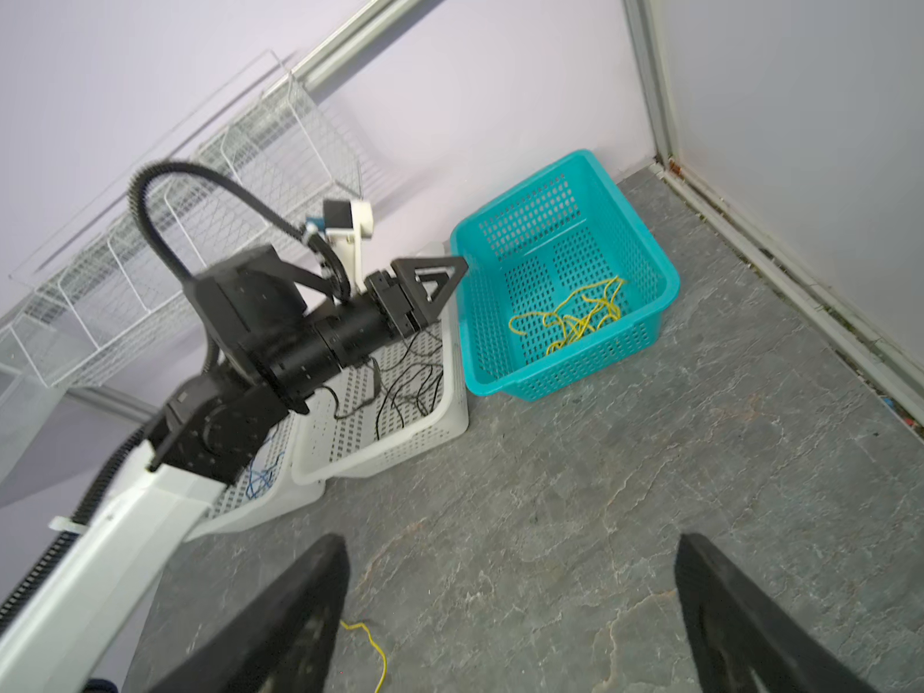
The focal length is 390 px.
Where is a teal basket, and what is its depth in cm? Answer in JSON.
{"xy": [560, 234], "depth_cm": 68.6}
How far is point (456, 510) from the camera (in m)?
0.50
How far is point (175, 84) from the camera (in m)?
0.52
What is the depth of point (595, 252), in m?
0.62
